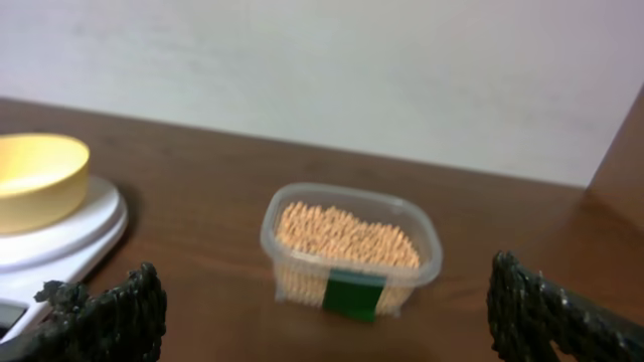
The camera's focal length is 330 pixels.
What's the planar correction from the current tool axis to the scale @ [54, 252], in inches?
left 8.7 inches, down 3.8 inches
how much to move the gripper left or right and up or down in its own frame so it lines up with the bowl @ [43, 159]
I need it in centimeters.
left 28.1 centimeters, down 4.7 centimeters
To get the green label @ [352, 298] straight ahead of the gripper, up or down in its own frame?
down
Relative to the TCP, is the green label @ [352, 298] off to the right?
yes
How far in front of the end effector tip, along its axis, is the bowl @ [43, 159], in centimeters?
23.3 centimeters
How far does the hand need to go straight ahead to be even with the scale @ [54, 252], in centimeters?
14.7 centimeters
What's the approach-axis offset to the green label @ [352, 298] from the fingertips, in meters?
0.140 meters
